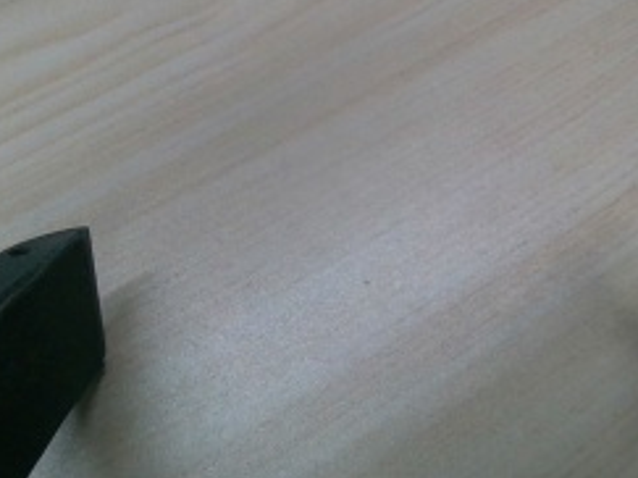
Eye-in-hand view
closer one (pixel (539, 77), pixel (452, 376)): pixel (452, 376)
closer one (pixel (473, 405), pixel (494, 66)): pixel (473, 405)
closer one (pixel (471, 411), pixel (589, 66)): pixel (471, 411)
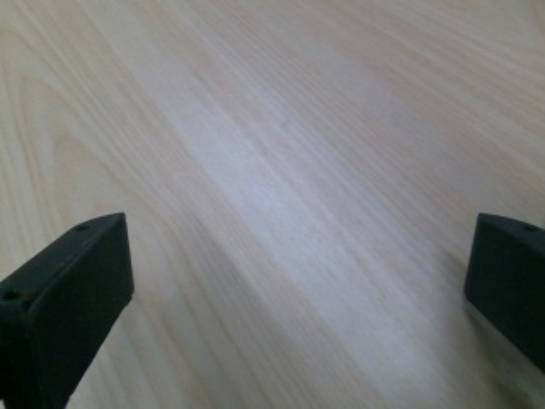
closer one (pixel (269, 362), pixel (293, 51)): pixel (269, 362)
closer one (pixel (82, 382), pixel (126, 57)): pixel (82, 382)
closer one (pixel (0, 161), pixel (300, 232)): pixel (300, 232)
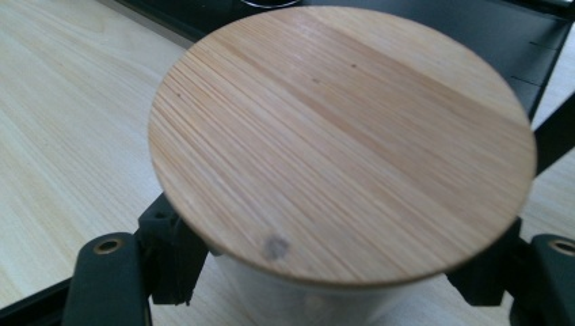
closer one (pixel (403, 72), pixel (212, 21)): pixel (403, 72)
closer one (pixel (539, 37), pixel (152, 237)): pixel (152, 237)
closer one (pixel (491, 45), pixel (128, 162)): pixel (128, 162)
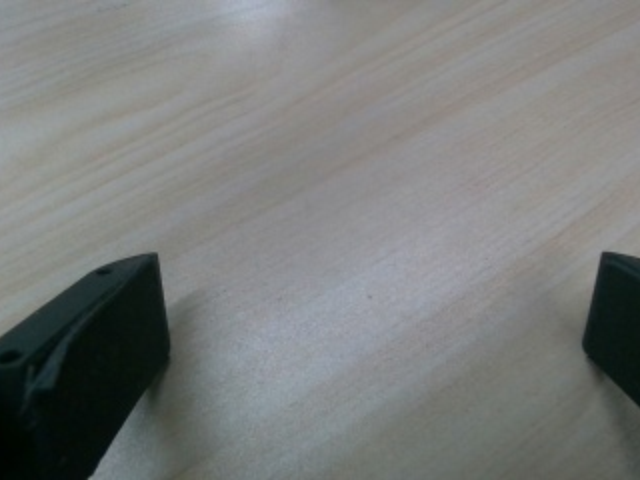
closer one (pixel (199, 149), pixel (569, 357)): pixel (569, 357)
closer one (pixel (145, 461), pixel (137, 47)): pixel (145, 461)
